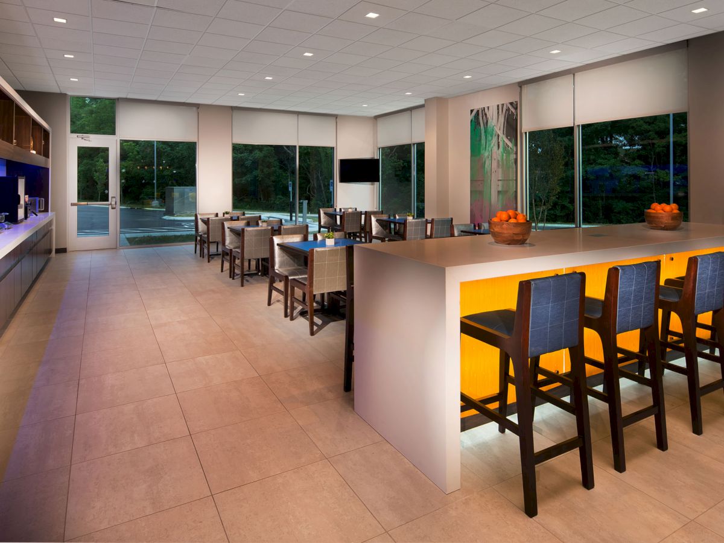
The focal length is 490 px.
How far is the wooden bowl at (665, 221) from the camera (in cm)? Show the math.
Endpoints: (644, 218), (682, 220)
Real size ≈ 30.6 cm
Size in the image = √((682 − 644)² + (220 − 218)²) = 38 px
Depth = focal length × real size / size in the image = 490 × 30.6 / 38 = 394.6 cm
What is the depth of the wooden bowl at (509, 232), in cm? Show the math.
Endpoints: (489, 230), (531, 232)
Real size ≈ 26.7 cm
Size in the image = √((531 − 489)² + (232 − 230)²) = 42 px
Depth = focal length × real size / size in the image = 490 × 26.7 / 42 = 311.5 cm
